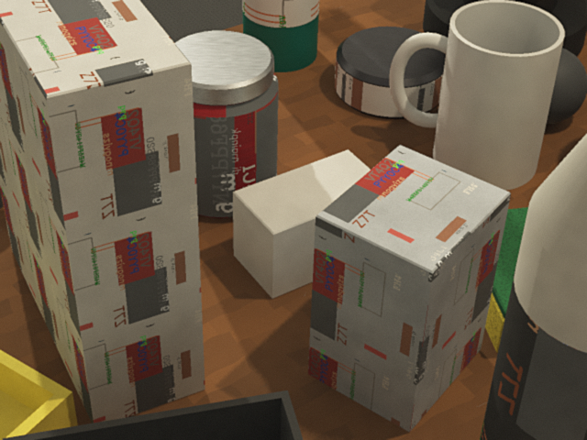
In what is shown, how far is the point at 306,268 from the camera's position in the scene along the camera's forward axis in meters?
0.650

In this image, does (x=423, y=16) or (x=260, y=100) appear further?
(x=423, y=16)

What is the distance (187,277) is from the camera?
53.4 cm

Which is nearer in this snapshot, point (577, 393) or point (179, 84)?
point (577, 393)

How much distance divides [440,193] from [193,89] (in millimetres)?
178

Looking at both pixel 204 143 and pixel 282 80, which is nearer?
pixel 204 143

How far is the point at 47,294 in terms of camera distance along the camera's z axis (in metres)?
0.589

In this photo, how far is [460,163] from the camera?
2.395ft

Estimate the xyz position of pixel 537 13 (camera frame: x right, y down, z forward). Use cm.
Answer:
(16.2, -13.8, 71.6)

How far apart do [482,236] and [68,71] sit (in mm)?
220

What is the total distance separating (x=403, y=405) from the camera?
0.563 metres

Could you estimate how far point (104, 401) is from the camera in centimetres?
55.9

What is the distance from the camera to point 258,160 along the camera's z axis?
0.681 meters

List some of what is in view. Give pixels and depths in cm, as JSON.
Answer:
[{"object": "box", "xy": [105, 195], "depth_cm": 47.9}]

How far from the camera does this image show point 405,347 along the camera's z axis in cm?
53.8

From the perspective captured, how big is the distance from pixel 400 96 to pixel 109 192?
317 mm

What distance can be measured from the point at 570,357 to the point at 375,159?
14.15 inches

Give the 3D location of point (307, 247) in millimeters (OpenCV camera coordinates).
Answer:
(8, 16, 639)
